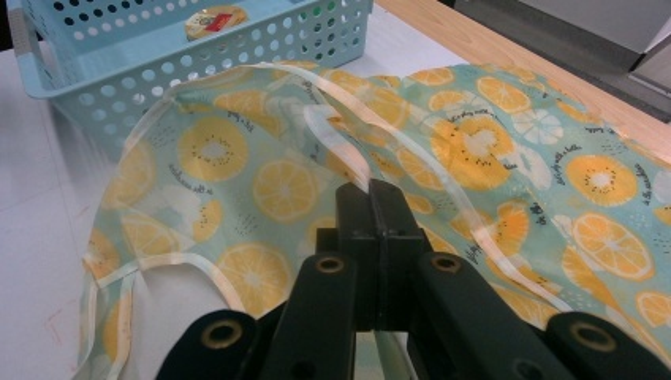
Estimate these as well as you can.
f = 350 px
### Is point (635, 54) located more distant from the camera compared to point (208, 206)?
Yes

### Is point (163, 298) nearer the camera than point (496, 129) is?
Yes

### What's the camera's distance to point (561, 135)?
28.9 centimetres

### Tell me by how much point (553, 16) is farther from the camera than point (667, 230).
122.6 centimetres

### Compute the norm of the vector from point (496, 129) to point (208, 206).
23.3 centimetres

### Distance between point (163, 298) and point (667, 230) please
34.6 centimetres

